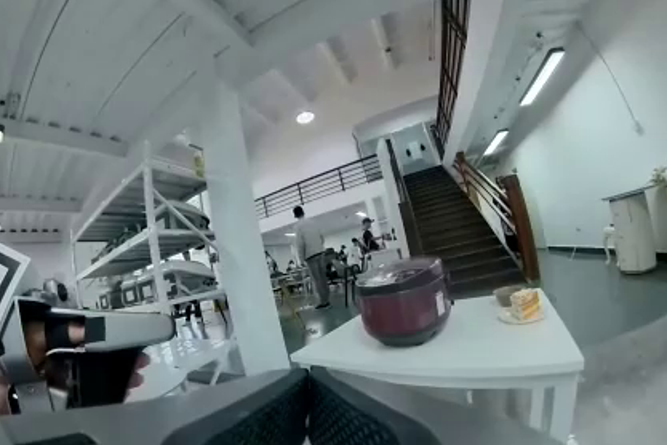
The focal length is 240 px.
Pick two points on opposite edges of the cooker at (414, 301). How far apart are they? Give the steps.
Physical span ~ 26.0 cm
Edges: (360, 312), (448, 295)
Span in the image = sqrt((448 - 360)**2 + (312 - 295)**2) = 90 px
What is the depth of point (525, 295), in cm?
56.5
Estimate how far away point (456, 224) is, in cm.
390.4
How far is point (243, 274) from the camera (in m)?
1.561
